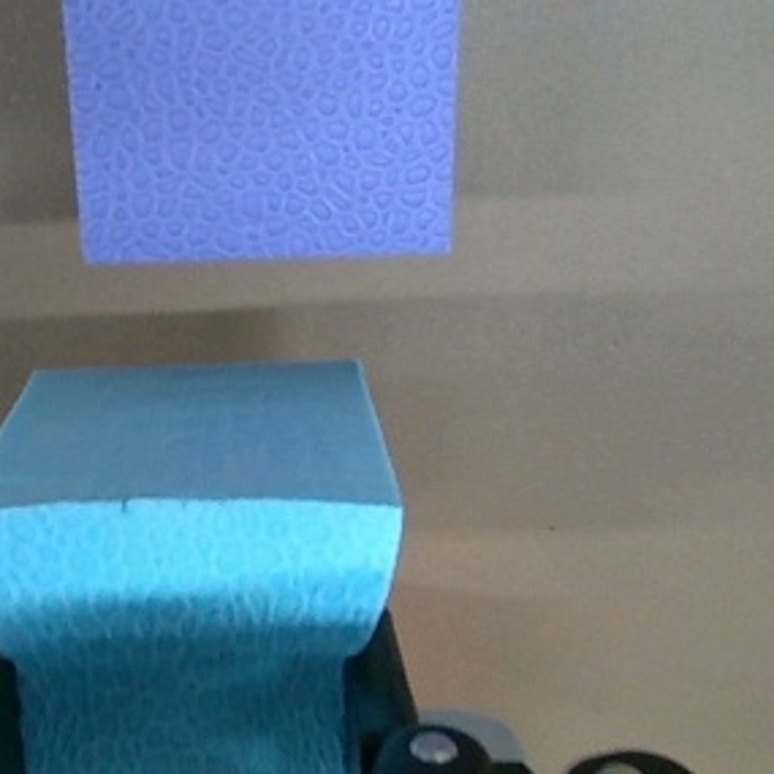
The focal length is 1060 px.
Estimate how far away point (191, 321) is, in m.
0.24
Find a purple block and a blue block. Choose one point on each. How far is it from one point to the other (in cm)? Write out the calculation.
Purple block: at (262, 20), depth: about 15.5 cm
Blue block: at (177, 549), depth: about 13.6 cm
Gap across the image: about 7.4 cm
Depth gap = 15.5 - 13.6 = 1.9 cm
Total distance = sqrt(gap across the image^2 + depth gap^2) = sqrt(7.4^2 + 1.9^2) = 7.6 cm
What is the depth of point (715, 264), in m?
0.23
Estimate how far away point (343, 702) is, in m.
0.14
